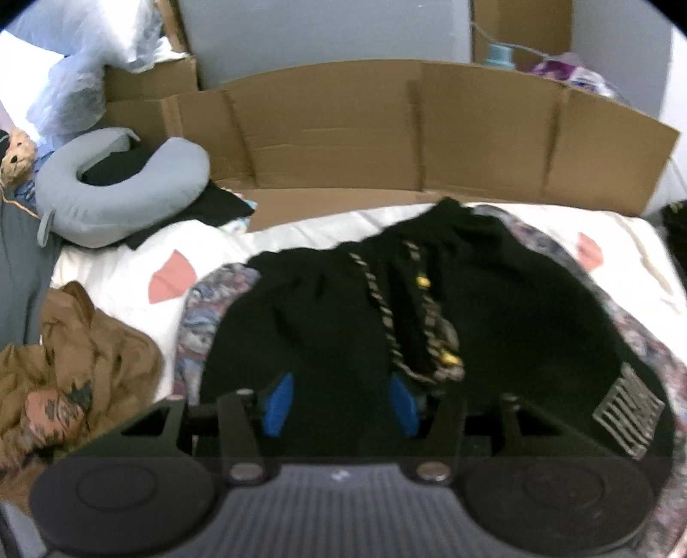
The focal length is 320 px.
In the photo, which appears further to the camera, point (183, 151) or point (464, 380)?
point (183, 151)

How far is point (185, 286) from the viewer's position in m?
0.337

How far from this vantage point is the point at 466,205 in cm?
40.3

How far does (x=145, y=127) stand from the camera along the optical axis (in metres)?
0.405

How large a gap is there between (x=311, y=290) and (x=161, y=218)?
0.232 metres

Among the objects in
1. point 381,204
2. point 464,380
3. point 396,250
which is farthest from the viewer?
point 381,204

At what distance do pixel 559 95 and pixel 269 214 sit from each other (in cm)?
46.0

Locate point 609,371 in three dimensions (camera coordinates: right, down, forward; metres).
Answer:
(0.269, 0.066, 0.228)

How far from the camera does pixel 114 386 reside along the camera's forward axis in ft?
0.857

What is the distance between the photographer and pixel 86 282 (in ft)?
1.094

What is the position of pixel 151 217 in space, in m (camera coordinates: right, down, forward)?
(-0.240, -0.113, 0.348)

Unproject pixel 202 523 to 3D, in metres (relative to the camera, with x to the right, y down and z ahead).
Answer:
(-0.024, 0.038, 0.043)

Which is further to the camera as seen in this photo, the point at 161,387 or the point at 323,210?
the point at 323,210

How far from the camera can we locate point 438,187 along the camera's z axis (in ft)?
1.486

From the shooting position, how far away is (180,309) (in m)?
0.325

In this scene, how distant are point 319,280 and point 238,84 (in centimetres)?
33.7

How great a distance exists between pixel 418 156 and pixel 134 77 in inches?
19.20

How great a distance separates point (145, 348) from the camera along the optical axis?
295 millimetres

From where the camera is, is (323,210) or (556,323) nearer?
(556,323)

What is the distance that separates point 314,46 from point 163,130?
0.278 m

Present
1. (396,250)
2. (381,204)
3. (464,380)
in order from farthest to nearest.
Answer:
1. (381,204)
2. (396,250)
3. (464,380)

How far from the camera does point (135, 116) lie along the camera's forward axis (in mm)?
391

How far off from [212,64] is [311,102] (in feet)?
0.612
